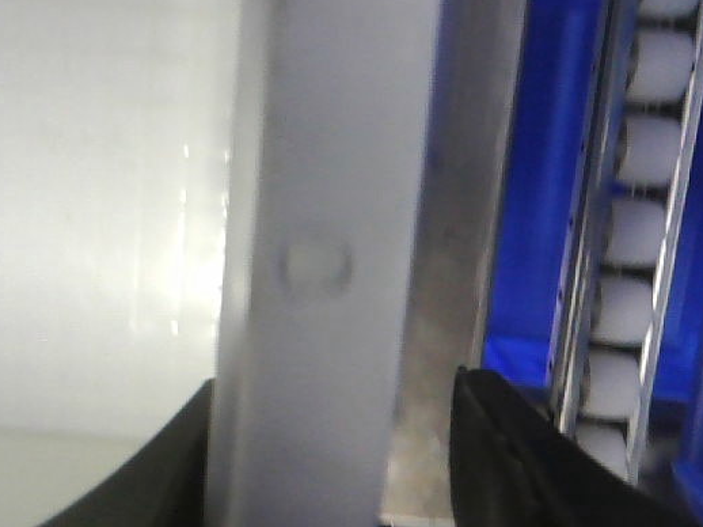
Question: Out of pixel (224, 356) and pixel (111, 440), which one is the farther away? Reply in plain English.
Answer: Of pixel (224, 356) and pixel (111, 440), the one farther from the camera is pixel (111, 440).

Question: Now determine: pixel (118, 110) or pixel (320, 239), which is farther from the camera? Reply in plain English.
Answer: Between pixel (118, 110) and pixel (320, 239), the object deeper in the scene is pixel (118, 110).

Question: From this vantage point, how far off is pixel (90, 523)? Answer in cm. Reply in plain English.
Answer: The distance from the camera to pixel (90, 523) is 7.3 cm.

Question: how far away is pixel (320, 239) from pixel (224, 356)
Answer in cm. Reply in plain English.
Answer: The distance from pixel (224, 356) to pixel (320, 239) is 1.7 cm.

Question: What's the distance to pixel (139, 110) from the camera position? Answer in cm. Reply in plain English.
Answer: Seen from the camera, pixel (139, 110) lies at a depth of 27.7 cm.

